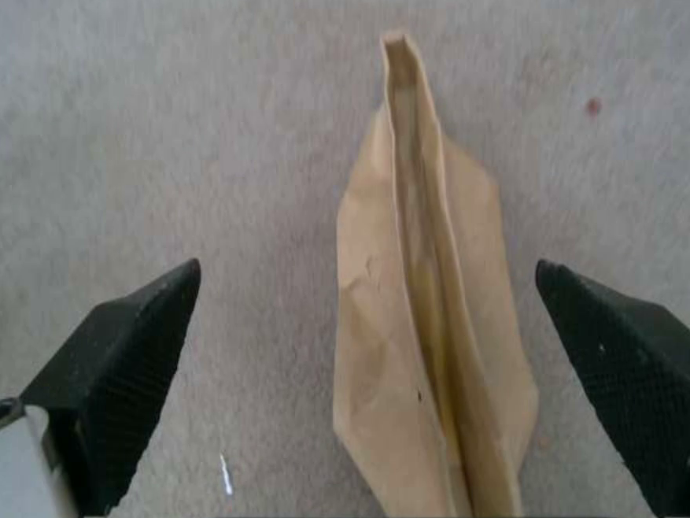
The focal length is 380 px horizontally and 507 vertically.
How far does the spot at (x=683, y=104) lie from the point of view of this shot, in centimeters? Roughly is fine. About 23 cm.
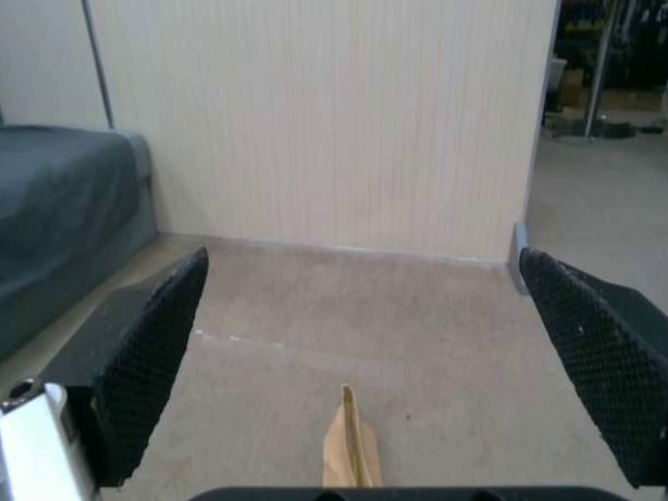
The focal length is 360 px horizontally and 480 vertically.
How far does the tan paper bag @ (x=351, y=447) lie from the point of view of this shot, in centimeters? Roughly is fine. About 60 cm.
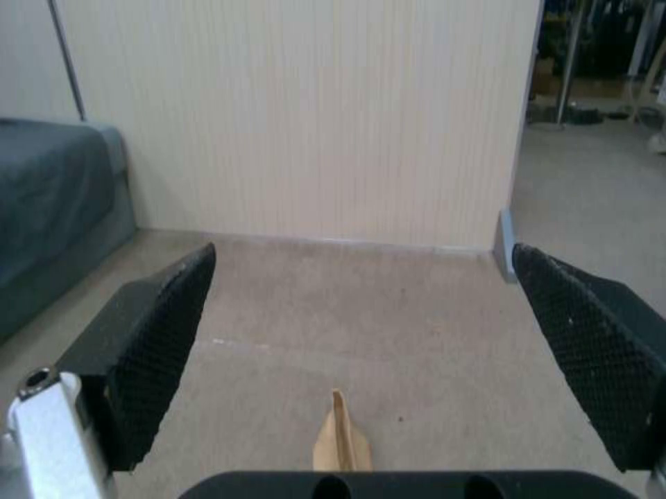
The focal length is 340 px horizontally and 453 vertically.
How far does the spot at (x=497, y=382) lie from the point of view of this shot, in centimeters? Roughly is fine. About 69 cm.
